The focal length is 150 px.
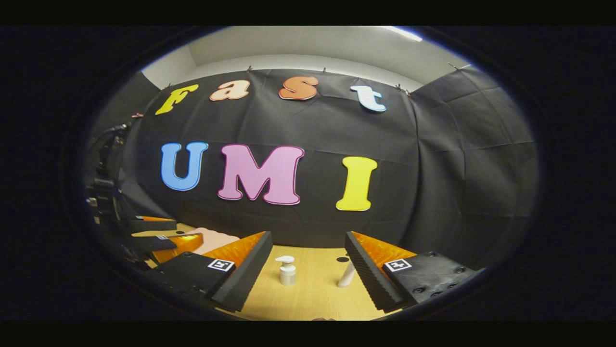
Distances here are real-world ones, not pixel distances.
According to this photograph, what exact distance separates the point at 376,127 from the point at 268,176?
55.1 centimetres

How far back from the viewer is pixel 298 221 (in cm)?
59.9

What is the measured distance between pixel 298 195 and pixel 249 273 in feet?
1.674

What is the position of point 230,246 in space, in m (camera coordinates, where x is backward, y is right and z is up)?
(-0.101, -0.067, -0.060)

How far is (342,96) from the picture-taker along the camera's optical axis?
0.559 m

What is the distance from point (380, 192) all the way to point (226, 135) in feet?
2.488

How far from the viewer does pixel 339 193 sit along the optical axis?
0.594 meters

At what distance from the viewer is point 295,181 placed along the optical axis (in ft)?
1.884

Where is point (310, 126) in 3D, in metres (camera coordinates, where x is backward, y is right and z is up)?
(-0.560, 0.009, 0.278)

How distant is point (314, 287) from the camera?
366 mm

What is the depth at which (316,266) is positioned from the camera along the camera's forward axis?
513 mm

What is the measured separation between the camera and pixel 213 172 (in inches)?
21.42

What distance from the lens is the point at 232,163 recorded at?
0.544m

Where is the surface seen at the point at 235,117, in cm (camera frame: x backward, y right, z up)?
(-52.7, -33.4, 34.8)

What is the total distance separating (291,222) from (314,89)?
708 millimetres

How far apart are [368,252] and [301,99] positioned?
683mm

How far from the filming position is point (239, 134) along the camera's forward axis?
538 mm

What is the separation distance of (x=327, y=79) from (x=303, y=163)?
0.546m
